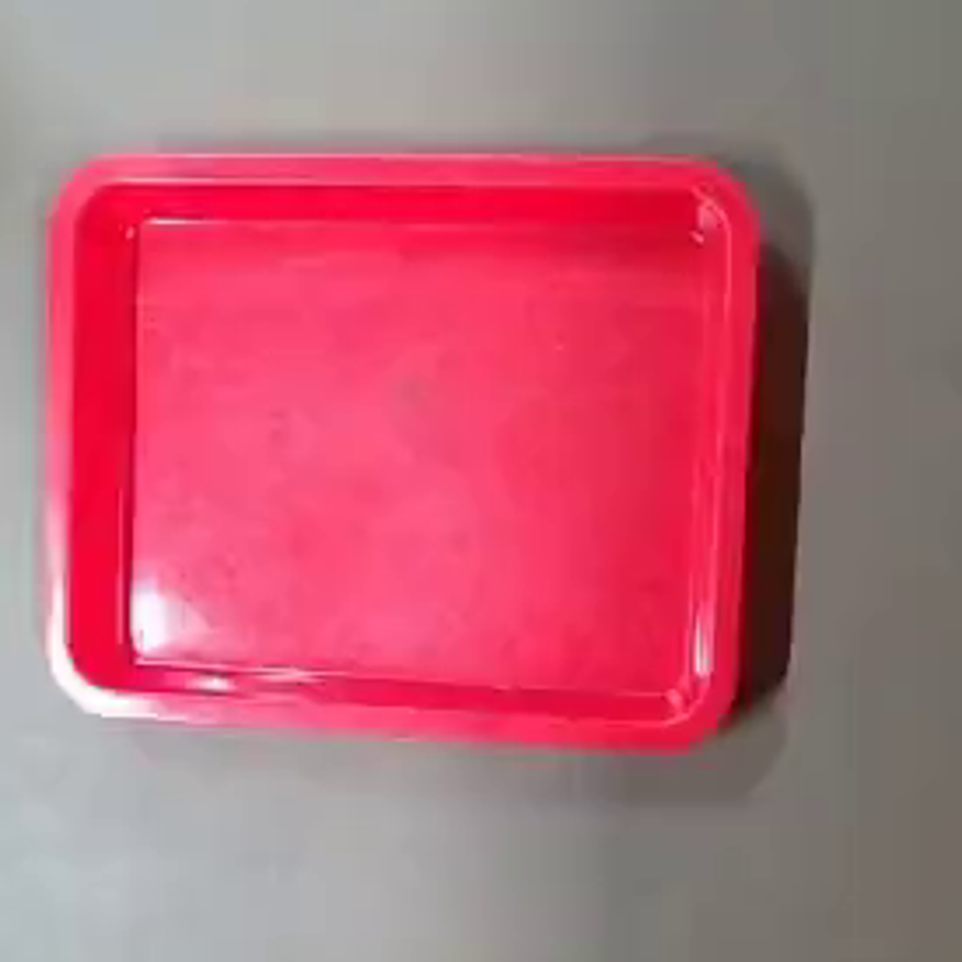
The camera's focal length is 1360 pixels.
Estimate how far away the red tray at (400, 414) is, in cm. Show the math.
Actual size ≈ 32.8 cm
Opposite edges: (50, 453), (746, 453)
Apparent size = 746 - 50 = 696 px
Depth = focal length * actual size / apparent size = 1360 * 32.8 / 696 = 64.1 cm
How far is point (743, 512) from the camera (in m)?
0.607
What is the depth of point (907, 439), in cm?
62.5
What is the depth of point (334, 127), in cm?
64.1
